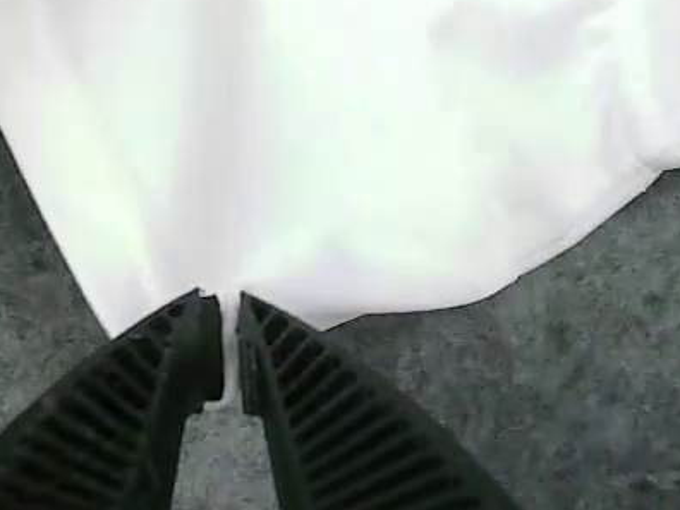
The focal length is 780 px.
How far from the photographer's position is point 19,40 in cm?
15.2

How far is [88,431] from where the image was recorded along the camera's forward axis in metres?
0.10

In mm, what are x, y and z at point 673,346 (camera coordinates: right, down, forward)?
(95, 26, 235)

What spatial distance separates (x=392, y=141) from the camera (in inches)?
6.62

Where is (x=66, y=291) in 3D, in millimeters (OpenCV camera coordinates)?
(-68, 9, 191)

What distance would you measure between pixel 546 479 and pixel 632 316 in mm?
54

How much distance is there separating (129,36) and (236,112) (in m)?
0.03

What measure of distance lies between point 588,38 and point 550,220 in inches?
1.60

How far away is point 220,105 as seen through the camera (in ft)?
0.52

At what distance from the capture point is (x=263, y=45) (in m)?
0.16

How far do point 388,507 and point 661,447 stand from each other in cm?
17.8

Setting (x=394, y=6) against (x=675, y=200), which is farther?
(x=675, y=200)

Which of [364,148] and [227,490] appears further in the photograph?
[227,490]

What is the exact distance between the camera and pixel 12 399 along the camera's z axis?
195mm

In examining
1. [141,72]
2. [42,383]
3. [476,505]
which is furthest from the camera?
[42,383]

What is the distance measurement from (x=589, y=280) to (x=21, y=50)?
6.22 inches

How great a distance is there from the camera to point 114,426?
0.10 m

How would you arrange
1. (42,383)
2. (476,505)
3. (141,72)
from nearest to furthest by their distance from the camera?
(476,505) < (141,72) < (42,383)

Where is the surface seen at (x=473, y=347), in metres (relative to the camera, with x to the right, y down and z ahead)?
(0.036, 0.025, 0.220)

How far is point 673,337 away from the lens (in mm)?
234

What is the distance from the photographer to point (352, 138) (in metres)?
0.17

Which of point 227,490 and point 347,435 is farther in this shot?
point 227,490

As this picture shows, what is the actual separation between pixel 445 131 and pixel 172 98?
0.06m
